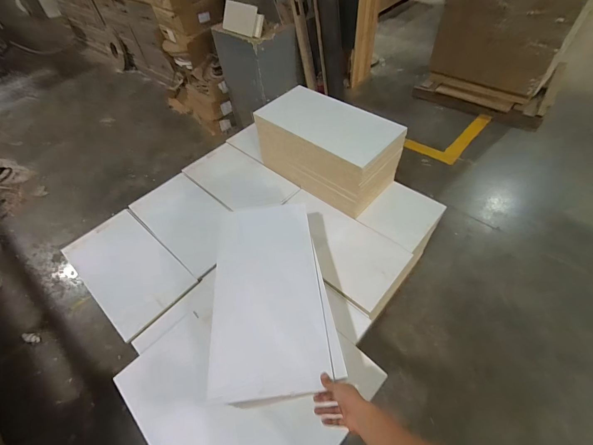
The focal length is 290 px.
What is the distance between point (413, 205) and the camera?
123.1 centimetres

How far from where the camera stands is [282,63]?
75.78 inches

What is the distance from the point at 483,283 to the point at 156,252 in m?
1.602

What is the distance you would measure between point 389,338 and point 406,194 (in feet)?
2.217

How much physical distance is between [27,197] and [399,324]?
264.7cm

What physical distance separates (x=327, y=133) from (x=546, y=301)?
1384mm

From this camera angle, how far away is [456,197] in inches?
77.22

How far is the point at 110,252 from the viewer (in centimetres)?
113.2

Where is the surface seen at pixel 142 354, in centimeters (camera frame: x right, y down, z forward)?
(-50.8, 43.3, 94.4)

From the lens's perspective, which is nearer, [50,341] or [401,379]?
[401,379]

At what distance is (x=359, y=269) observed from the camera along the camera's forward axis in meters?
1.085

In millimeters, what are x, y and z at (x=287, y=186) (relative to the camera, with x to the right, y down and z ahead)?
(-42, -169, 1347)

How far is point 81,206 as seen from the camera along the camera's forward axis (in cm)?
208.1

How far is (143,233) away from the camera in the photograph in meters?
1.195

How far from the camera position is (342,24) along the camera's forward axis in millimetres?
2243

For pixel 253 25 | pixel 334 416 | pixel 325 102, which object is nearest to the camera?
pixel 334 416

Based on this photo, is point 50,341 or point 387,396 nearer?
point 387,396

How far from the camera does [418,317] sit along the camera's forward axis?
1428mm

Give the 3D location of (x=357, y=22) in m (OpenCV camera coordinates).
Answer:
(0.492, -1.605, 2.302)

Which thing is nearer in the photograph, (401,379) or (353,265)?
(353,265)

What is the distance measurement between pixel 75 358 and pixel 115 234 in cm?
73.4

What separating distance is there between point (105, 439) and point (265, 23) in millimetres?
2278

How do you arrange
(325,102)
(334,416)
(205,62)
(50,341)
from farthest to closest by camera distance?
(205,62)
(50,341)
(325,102)
(334,416)
